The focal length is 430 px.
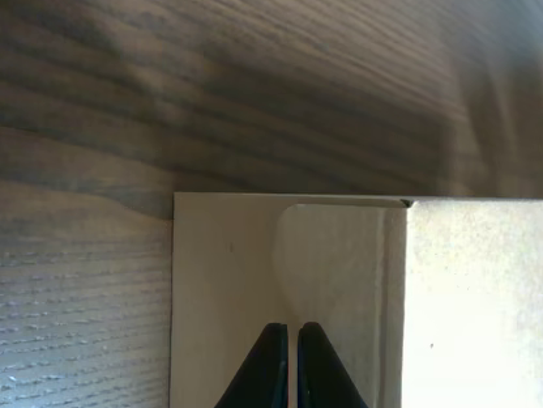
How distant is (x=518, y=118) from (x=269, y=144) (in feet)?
1.039

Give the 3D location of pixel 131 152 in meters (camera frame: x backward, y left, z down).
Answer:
(-0.152, 0.050, -0.018)

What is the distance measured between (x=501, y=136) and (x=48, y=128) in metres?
0.364

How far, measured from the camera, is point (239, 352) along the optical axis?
133 mm

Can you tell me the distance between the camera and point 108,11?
0.475ft

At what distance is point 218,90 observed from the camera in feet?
0.572

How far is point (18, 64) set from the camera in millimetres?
129

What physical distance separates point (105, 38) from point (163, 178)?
0.052 m

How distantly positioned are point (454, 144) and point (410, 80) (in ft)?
0.238

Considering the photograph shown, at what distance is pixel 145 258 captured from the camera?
0.514 feet

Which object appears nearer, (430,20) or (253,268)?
(253,268)

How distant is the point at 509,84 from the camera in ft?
1.238

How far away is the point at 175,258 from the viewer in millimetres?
162

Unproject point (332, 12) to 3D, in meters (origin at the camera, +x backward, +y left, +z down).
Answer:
(-0.218, -0.032, -0.100)

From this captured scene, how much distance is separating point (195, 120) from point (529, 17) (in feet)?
1.333

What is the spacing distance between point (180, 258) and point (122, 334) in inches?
1.29

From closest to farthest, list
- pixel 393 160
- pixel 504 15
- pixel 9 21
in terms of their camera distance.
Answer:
1. pixel 9 21
2. pixel 393 160
3. pixel 504 15

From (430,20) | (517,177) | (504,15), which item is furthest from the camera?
(517,177)

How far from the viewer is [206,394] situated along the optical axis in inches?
5.76

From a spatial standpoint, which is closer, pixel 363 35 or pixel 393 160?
pixel 363 35

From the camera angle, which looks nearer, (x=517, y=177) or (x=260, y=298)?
(x=260, y=298)

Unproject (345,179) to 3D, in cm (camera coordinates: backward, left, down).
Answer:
(-22.8, -4.0, -1.3)

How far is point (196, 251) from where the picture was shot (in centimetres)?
15.2
